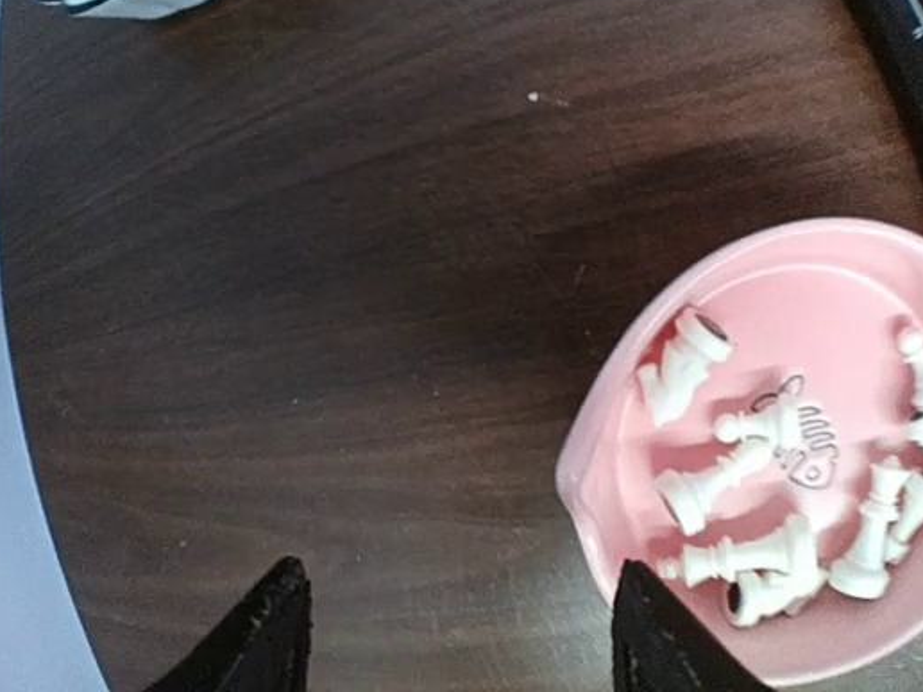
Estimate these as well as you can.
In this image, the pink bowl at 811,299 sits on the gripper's right.
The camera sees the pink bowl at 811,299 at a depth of 0.150m.
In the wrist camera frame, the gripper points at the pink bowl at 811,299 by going up.
